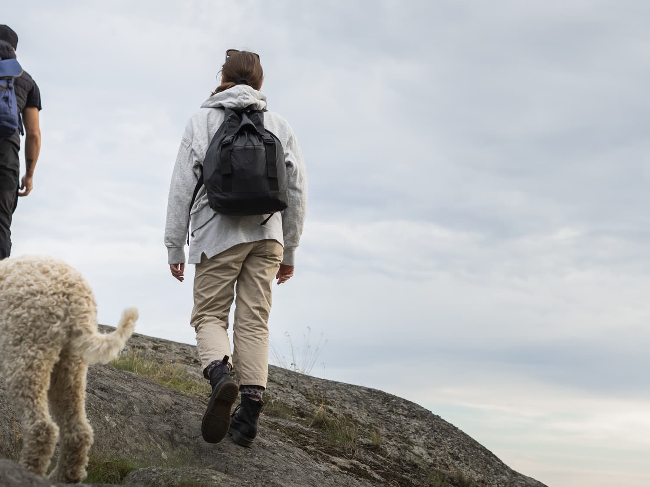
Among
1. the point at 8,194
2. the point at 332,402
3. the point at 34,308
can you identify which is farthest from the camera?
the point at 332,402

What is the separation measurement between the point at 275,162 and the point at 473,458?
526cm

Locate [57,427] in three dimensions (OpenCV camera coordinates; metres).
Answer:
(-1.38, 0.95, 4.22)

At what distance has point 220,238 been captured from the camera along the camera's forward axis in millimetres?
6096

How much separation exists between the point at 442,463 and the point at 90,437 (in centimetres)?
538

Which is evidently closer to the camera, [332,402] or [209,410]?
[209,410]

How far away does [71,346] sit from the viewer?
4272 mm

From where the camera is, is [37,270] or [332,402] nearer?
[37,270]

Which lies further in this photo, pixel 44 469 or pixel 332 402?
pixel 332 402

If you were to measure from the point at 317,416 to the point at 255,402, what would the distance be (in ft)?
8.15

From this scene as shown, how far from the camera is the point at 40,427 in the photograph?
13.6ft

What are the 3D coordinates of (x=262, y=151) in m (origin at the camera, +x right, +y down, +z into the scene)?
(-0.47, -0.69, 5.89)

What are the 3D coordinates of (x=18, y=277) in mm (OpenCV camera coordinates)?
(-1563, 170, 4159)

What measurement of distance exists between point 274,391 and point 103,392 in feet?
9.43

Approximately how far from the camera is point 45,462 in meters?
4.20

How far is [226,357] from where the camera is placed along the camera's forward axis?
6053 millimetres

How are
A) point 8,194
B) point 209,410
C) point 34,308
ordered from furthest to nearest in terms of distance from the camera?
point 8,194 > point 209,410 > point 34,308

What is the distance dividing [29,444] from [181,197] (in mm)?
2595

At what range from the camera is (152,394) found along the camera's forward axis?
23.7 ft

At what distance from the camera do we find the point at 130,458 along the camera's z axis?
588cm

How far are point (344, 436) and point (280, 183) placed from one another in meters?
3.55

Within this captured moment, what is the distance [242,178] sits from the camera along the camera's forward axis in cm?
585

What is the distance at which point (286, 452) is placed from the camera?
6.78 metres
